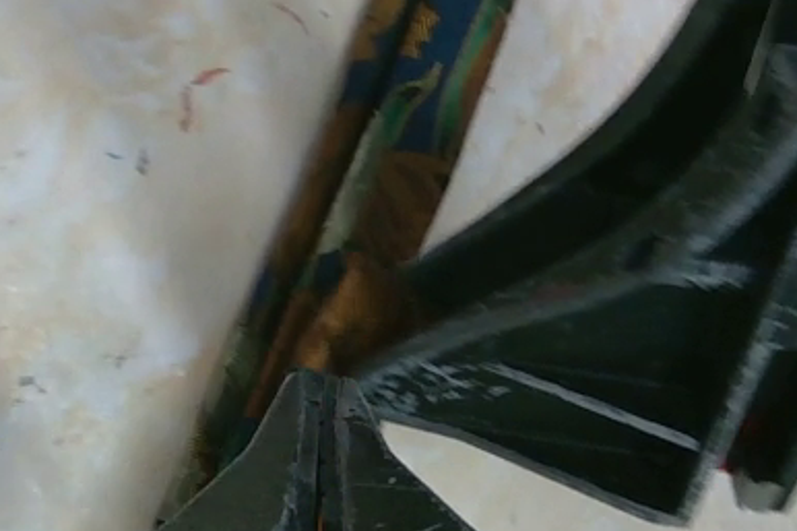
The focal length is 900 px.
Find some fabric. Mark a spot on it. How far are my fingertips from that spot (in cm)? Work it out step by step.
Where the fingertips would meet: at (320, 401), depth ≈ 14.9 cm
Fabric: at (327, 310), depth ≈ 22.7 cm
Ahead = object depth - fingertip depth = 22.7 - 14.9 = 7.8 cm
Right of the fingertips ≈ 0.2 cm
Down from the fingertips ≈ -1.3 cm
Straight-line distance = sqrt(ahead^2 + right^2 + down^2) = sqrt(7.8^2 + 0.2^2 + (-1.3)^2) = 7.9 cm
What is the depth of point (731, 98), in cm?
18.7
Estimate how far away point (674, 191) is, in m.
0.164
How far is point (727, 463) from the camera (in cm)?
18.7
